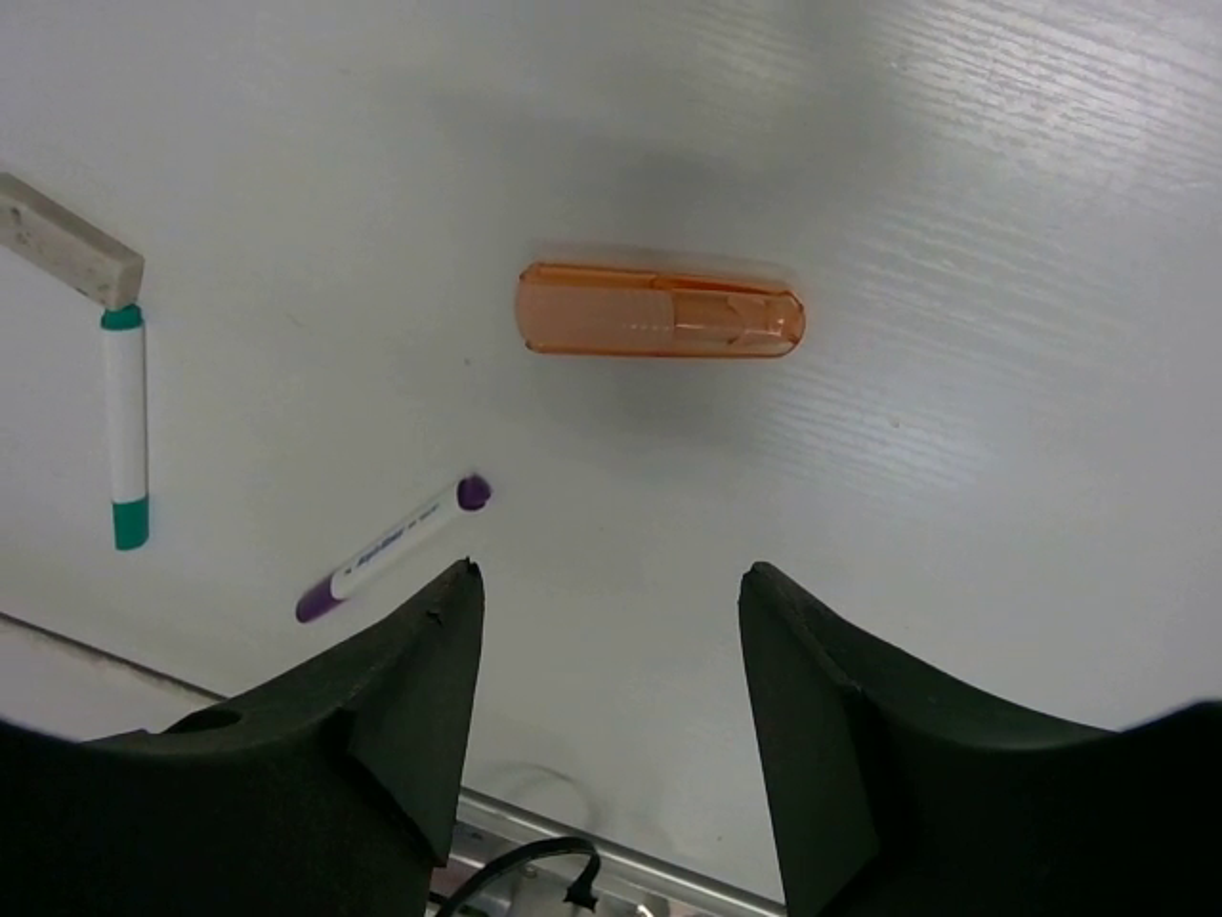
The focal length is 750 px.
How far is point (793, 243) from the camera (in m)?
0.209
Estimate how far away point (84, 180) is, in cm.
25.2
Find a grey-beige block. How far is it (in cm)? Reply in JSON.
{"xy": [67, 239], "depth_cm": 25.3}
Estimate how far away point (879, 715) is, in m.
0.074
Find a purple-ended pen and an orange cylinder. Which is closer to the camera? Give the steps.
Purple-ended pen: pixel (392, 549), depth ≈ 29.7 cm
Orange cylinder: pixel (659, 310), depth ≈ 21.6 cm
Depths: 21.6 < 29.7
Answer: orange cylinder
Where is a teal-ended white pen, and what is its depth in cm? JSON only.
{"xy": [125, 430], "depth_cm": 29.9}
